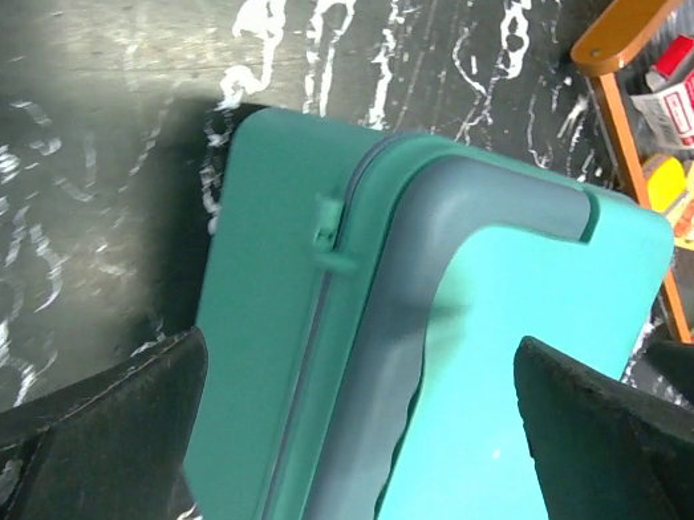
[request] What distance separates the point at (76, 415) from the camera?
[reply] 0.086 meters
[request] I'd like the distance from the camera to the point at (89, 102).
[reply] 0.226 meters
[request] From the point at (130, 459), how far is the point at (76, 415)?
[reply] 0.022 meters
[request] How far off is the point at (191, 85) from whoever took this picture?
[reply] 0.244 meters
